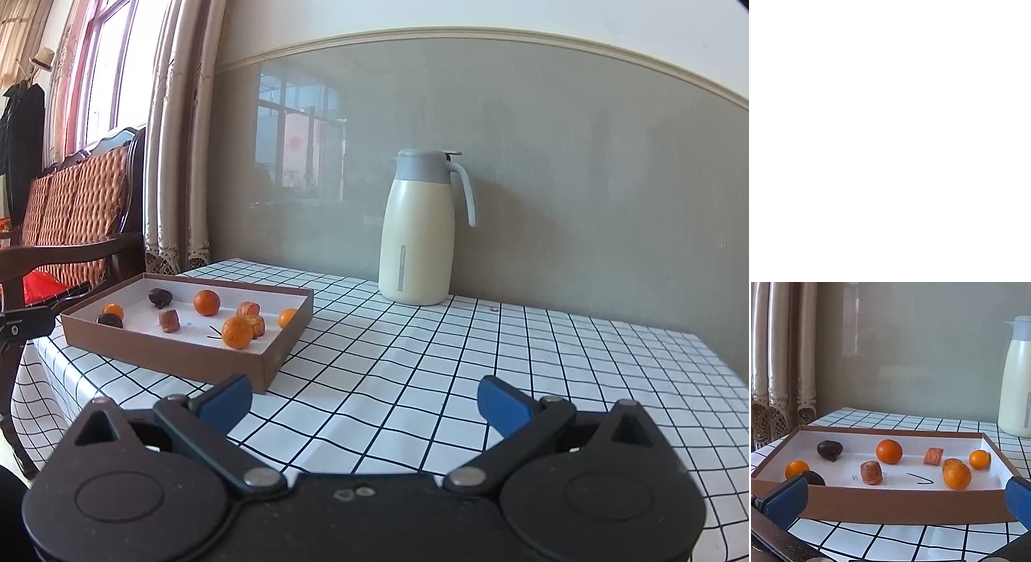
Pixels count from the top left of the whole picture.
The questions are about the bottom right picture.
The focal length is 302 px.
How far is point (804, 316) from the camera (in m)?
0.779
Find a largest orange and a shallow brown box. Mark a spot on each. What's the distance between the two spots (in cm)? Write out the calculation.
Largest orange: at (956, 476), depth ≈ 40.2 cm
Shallow brown box: at (900, 509), depth ≈ 32.5 cm
Gap in the image plane ≈ 7.8 cm
Depth gap = 40.2 − 32.5 = 7.7 cm
Straight-line distance = √(gap in the image plane² + depth gap²) = √(7.8² + 7.7²) = 11.0 cm
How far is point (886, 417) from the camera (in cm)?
78.1
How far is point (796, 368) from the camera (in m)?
0.814
